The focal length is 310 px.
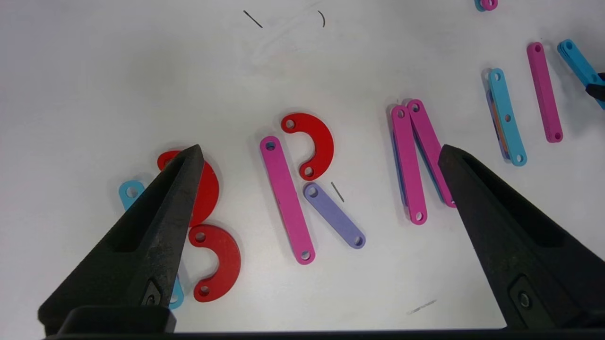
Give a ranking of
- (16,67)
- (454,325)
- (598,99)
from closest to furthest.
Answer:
(16,67) < (454,325) < (598,99)

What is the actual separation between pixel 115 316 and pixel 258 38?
0.285m

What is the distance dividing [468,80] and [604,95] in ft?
0.572

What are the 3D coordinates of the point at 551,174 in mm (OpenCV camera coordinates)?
(324, 8, 387)

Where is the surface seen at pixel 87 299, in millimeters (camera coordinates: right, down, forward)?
(-45, 28, 64)

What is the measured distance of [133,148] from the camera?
272 mm

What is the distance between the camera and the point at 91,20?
26.5 cm

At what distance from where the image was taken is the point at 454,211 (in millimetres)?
353

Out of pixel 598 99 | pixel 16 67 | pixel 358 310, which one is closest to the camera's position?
pixel 16 67

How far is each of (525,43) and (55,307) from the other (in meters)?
0.494

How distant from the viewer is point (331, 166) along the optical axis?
316 mm

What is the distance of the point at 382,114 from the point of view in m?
0.330

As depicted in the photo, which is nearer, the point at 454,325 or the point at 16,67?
the point at 16,67

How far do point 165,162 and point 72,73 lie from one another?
0.108 metres

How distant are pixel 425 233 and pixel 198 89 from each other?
0.286 m

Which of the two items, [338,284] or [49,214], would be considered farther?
[338,284]

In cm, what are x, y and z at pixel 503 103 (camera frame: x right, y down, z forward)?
(24.2, -7.6, 35.8)

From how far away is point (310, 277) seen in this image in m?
0.312

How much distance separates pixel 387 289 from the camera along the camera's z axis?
1.091ft

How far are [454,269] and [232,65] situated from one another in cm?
33.3

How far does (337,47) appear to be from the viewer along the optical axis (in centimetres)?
31.7

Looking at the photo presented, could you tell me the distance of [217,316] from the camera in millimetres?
290
